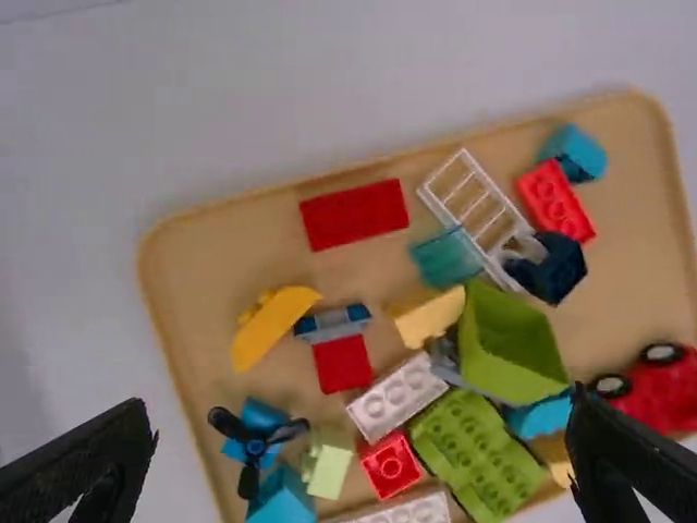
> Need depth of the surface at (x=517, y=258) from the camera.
Around 277 mm.
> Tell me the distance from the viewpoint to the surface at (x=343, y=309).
Around 272 mm.
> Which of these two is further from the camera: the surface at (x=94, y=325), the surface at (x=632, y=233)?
The surface at (x=632, y=233).
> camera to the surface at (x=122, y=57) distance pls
Around 259 mm.
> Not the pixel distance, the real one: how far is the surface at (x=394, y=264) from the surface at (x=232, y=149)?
Around 129 mm.
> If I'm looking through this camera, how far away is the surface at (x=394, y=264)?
Around 288 mm.
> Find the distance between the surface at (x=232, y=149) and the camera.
Around 271 mm.
